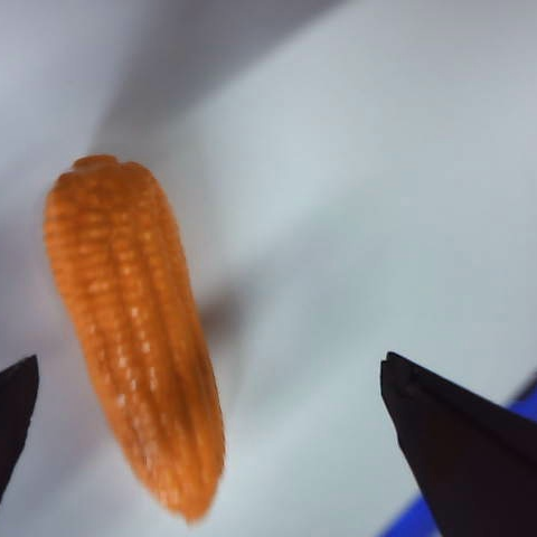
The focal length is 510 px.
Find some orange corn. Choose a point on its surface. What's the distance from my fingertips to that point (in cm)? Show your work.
Where the fingertips would meet: pixel (211, 371), depth ≈ 13.3 cm
Orange corn: pixel (115, 251), depth ≈ 16.7 cm
Forward = object depth - fingertip depth = 16.7 - 13.3 = 3.4 cm
Right of the fingertips ≈ -3.2 cm
Down from the fingertips ≈ -3.3 cm
Distance = sqrt(forward^2 + right^2 + down^2) = sqrt(3.4^2 + (-3.2)^2 + (-3.3)^2) = 5.7 cm
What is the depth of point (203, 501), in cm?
18.2
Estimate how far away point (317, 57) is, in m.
0.23
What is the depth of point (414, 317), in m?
0.24
